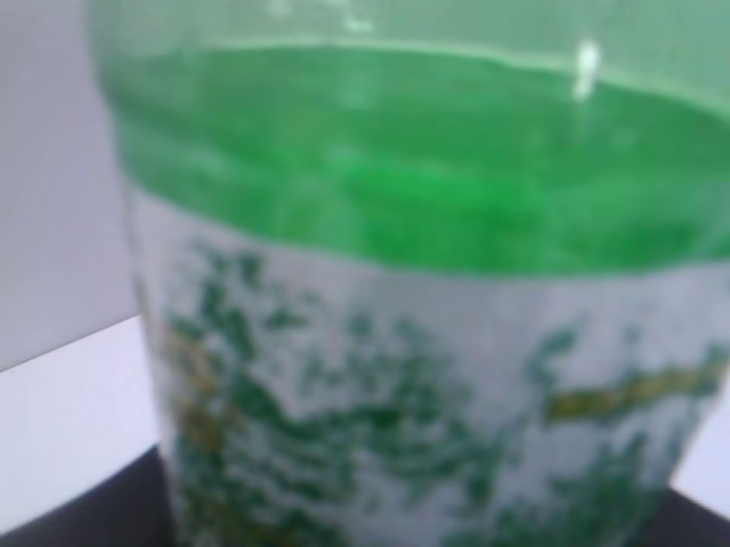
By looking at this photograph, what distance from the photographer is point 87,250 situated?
261 millimetres

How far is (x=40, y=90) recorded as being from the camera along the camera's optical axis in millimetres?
214

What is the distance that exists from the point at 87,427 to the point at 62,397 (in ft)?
0.060

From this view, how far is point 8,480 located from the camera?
0.573 feet

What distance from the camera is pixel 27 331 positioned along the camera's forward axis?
246 mm

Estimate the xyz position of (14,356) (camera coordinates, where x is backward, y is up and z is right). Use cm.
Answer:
(-24.1, -4.2, -15.1)

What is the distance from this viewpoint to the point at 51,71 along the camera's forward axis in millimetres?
215

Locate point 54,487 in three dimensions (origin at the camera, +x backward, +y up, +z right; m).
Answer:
(-0.177, -0.072, -0.098)

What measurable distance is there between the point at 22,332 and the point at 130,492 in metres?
0.208

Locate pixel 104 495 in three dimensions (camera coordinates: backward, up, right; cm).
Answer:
(-7.3, -3.1, -3.4)

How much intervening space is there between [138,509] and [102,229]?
8.70 inches

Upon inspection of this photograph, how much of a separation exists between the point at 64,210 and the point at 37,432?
0.324 ft

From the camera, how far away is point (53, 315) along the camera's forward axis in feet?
0.832

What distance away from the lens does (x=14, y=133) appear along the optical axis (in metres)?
0.215

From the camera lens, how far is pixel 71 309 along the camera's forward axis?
10.19 inches

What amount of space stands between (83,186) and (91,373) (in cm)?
8.3

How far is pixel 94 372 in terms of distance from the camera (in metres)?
0.217
